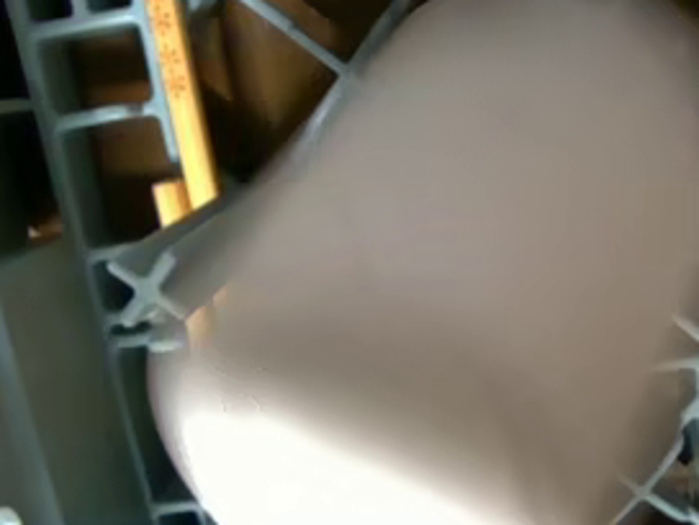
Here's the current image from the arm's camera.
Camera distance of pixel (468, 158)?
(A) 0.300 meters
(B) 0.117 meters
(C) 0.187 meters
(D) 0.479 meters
B
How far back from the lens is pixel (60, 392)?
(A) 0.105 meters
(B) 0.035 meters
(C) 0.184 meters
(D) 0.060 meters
C
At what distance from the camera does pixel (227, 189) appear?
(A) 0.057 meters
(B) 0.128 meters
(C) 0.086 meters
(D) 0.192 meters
D
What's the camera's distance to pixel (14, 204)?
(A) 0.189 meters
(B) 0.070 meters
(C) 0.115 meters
A
